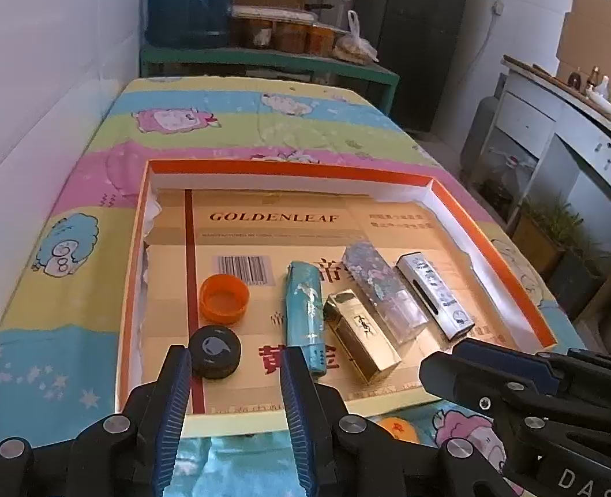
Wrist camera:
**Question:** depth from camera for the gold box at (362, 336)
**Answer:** approx. 20.6 cm

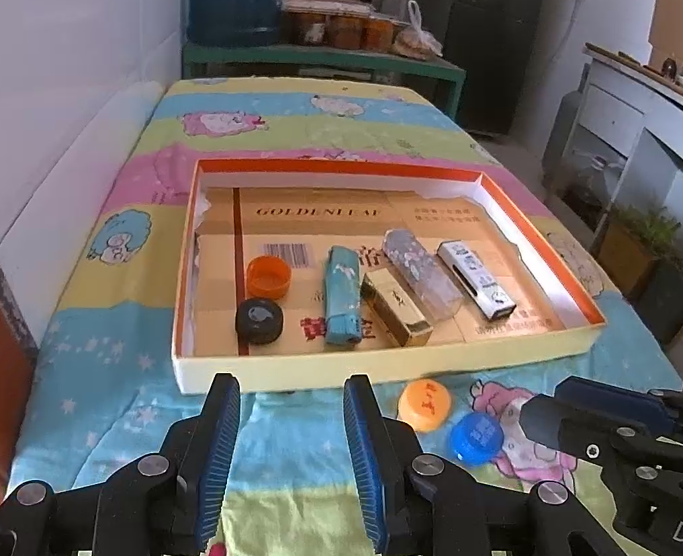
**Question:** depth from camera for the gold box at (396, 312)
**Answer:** approx. 26.3 cm

